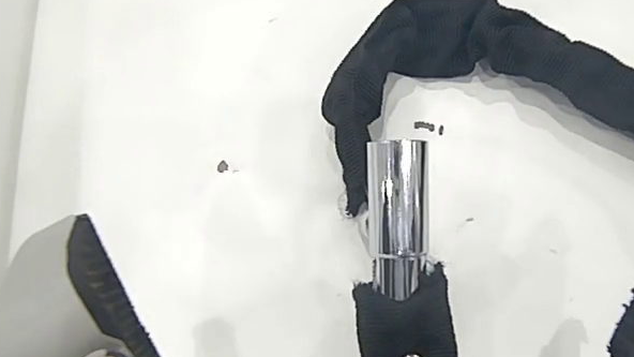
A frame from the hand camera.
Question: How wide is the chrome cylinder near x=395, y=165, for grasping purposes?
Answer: Approx. 0.02m.

